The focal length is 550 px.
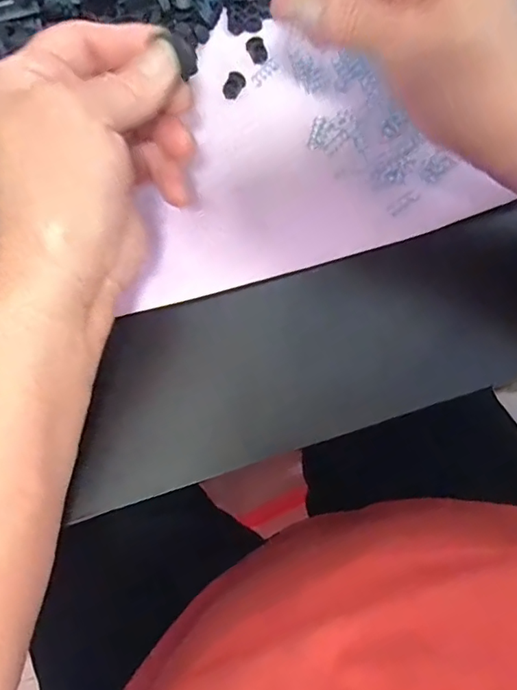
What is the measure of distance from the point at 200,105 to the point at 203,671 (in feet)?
0.968

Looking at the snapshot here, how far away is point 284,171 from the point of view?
1.021 feet

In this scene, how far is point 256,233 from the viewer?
0.301 metres

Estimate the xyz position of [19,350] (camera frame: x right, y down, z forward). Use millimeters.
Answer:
(-88, 2, 202)

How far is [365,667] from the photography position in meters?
0.210

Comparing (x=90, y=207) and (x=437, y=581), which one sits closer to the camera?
(x=90, y=207)

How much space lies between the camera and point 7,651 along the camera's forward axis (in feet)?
0.733

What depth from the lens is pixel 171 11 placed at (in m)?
0.322

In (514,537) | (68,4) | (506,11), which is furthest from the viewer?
(68,4)

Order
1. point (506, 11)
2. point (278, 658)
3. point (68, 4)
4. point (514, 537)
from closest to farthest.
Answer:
point (506, 11) → point (278, 658) → point (514, 537) → point (68, 4)

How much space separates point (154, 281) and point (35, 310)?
96mm

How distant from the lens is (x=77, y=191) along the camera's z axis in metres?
0.201

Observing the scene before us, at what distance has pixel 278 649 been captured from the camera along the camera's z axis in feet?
0.766

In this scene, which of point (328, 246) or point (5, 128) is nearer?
point (5, 128)

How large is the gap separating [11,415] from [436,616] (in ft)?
0.617

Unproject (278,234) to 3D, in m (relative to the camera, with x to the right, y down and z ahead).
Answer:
(0.011, -0.060, 0.301)

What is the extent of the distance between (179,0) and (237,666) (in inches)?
13.77

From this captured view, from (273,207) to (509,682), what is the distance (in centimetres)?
24.1

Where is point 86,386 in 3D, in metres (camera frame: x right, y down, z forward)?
(-0.073, 0.017, 0.231)

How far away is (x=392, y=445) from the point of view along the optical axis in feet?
1.497

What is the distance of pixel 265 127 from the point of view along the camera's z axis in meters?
0.319

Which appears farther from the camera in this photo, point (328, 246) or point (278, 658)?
point (328, 246)

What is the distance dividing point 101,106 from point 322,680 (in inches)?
9.36
